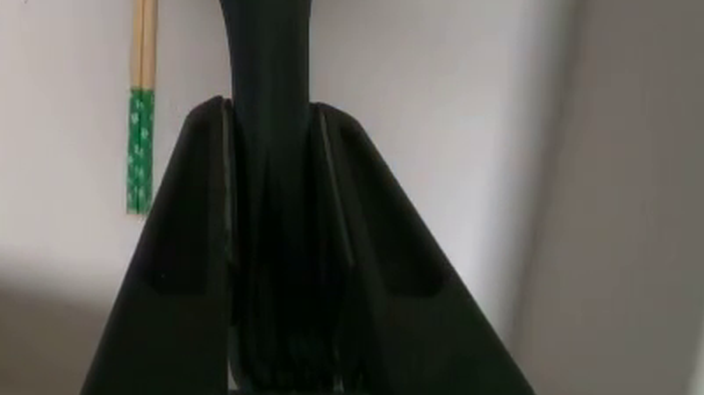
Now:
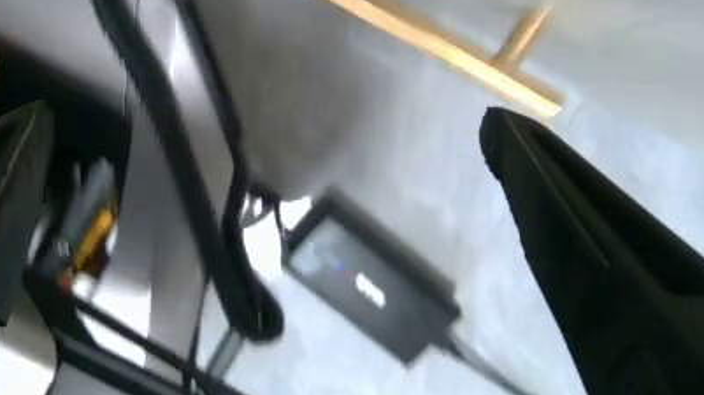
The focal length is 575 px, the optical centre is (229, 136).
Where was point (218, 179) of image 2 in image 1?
out of view
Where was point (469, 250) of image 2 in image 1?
out of view
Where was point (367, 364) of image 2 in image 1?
out of view
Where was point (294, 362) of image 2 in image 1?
out of view
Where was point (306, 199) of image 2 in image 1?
out of view
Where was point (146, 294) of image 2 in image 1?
out of view
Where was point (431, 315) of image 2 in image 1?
out of view
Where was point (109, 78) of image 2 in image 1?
out of view
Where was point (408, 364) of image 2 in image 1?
out of view
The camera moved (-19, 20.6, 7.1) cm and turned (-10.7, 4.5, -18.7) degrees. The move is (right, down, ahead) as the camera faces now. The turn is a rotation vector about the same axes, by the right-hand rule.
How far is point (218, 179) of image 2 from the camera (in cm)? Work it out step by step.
In image 1: out of view, so can't triangulate
Estimated depth ≈ 48.2 cm
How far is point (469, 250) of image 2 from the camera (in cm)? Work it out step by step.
In image 1: out of view, so can't triangulate
Estimated depth ≈ 73.5 cm
